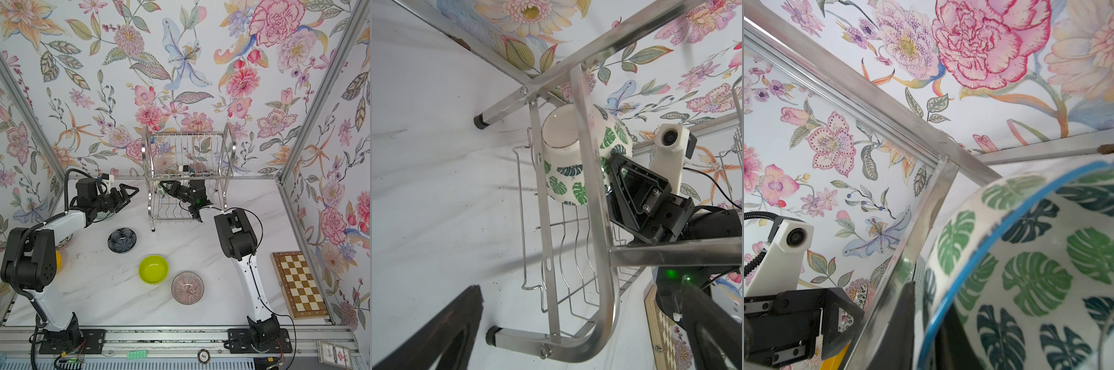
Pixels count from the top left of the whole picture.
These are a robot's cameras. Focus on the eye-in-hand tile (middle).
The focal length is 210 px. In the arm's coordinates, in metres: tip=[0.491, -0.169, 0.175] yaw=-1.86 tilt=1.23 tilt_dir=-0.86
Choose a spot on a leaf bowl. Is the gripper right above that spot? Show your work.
Leaf bowl: pixel (562, 179)
Going straight down, the gripper lands at: (416, 296)
Error right in the picture ≈ 0.060 m
Error up in the picture ≈ 0.099 m
Picture right, in the arm's axes = (cos(yaw), sin(yaw)) = (cos(-1.86), sin(-1.86)) = (-0.285, -0.958)
Picture up, in the arm's axes = (-sin(yaw), cos(yaw)) = (0.958, -0.285)
Move = error right · picture right + error up · picture up = 0.060 · (-0.285, -0.958) + 0.099 · (0.958, -0.285) = (0.078, -0.086) m
Goal = tip + move = (0.491, -0.169) + (0.078, -0.086) = (0.569, -0.255) m
Length of the move = √(0.078² + (-0.086)²) = 0.116 m
Lined up (within 0.02 m)? 0.116 ≥ 0.02, so no
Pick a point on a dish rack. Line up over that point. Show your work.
Dish rack: pixel (737, 246)
Going straight down, the gripper lands at: (416, 296)
Error right in the picture ≈ 0.058 m
Error up in the picture ≈ 0.023 m
Picture right, in the arm's axes = (cos(yaw), sin(yaw)) = (cos(-1.86), sin(-1.86)) = (-0.285, -0.958)
Picture up, in the arm's axes = (-sin(yaw), cos(yaw)) = (0.958, -0.285)
Move = error right · picture right + error up · picture up = 0.058 · (-0.285, -0.958) + 0.023 · (0.958, -0.285) = (0.006, -0.062) m
Goal = tip + move = (0.491, -0.169) + (0.006, -0.062) = (0.497, -0.231) m
Length of the move = √(0.006² + (-0.062)²) = 0.062 m
Lined up before the move (within 0.02 m)? 0.062 ≥ 0.02, so no
